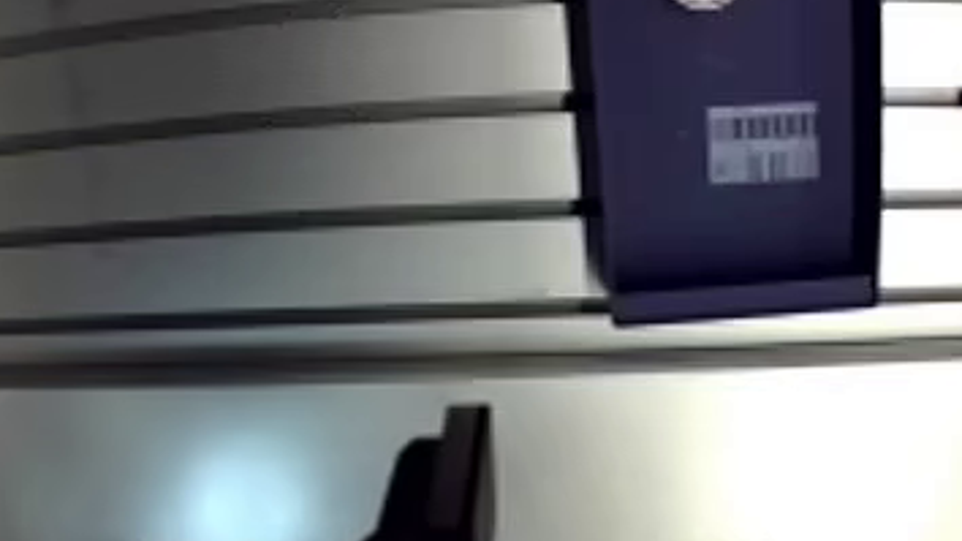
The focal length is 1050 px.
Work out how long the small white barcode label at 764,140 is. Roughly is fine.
around 0.05 metres
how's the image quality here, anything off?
It's soft and blurry, with blown-out bright areas on the right and a bluish glare spot at lower left.
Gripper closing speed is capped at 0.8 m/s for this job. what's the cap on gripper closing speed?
The gripper closing speed is capped at 0.8 m/s.
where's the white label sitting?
It's on the dark blue-purple rectangular object.
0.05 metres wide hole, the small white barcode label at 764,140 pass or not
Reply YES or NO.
YES
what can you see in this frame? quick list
A dark blue-purple rectangular tray or bin with a label, a pale slotted surface, and a black gripper finger at the bottom edge.
